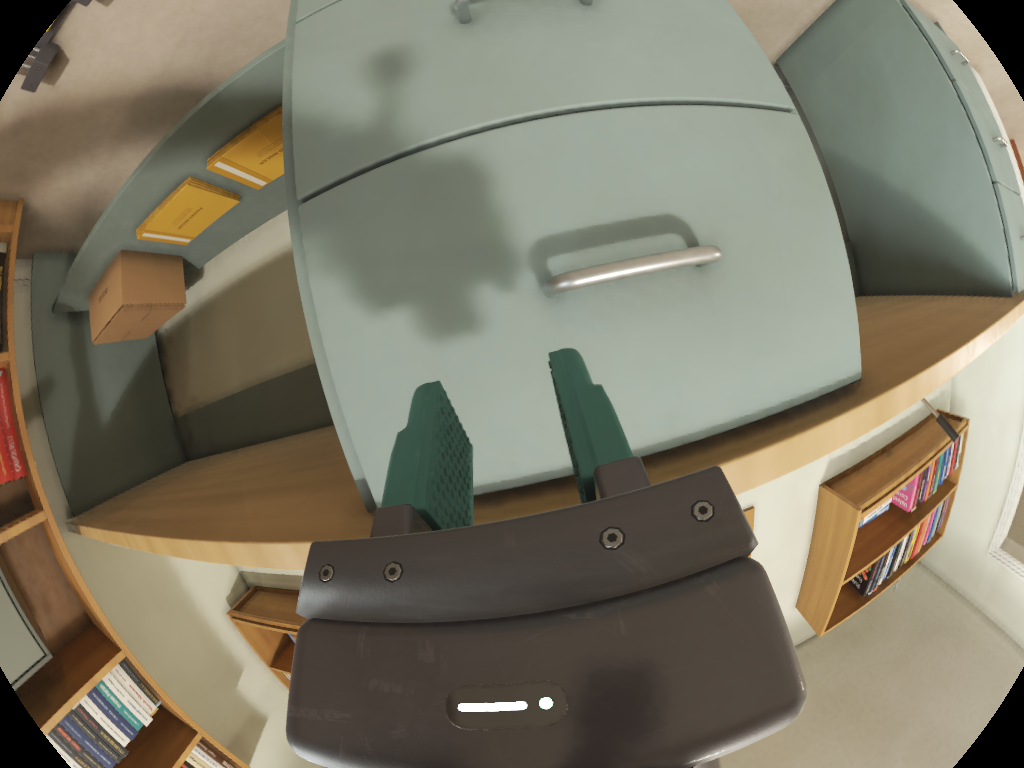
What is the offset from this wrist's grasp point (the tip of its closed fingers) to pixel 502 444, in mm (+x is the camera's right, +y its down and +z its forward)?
(-4, 31, 91)

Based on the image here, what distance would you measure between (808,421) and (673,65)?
0.937 ft

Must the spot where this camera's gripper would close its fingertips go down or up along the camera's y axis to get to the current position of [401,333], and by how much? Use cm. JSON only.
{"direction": "up", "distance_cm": 4.0}

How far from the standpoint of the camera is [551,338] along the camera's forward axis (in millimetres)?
209

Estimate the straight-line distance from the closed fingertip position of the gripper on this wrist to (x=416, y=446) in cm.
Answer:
4.4

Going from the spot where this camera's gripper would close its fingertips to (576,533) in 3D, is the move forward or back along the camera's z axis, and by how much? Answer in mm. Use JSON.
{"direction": "back", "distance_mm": 71}

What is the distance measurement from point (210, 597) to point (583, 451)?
5.337 feet

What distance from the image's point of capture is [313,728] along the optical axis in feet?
0.113

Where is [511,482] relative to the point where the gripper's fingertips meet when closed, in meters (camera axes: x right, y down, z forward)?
(0.002, 0.057, 0.095)

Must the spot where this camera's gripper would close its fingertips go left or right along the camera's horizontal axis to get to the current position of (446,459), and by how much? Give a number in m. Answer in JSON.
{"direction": "left", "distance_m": 0.018}

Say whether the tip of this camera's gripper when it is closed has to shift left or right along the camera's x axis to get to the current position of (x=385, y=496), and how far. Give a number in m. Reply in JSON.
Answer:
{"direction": "left", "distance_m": 0.031}

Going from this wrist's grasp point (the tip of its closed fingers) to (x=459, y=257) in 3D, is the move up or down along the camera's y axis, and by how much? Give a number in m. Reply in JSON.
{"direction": "up", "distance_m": 0.085}

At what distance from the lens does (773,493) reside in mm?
843

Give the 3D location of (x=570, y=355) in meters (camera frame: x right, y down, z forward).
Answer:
(0.019, -0.009, 0.112)

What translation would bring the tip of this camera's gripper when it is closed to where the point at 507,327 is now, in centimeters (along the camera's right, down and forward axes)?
(-0.1, -4.2, 7.9)

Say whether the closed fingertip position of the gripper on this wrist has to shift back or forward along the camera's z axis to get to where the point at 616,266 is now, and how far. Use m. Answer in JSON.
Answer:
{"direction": "forward", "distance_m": 0.036}

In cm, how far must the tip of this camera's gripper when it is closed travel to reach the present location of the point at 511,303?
9.4

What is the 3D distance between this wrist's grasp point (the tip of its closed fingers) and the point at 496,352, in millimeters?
86

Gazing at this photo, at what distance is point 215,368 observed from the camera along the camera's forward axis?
884 mm

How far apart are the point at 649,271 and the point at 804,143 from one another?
21.7cm
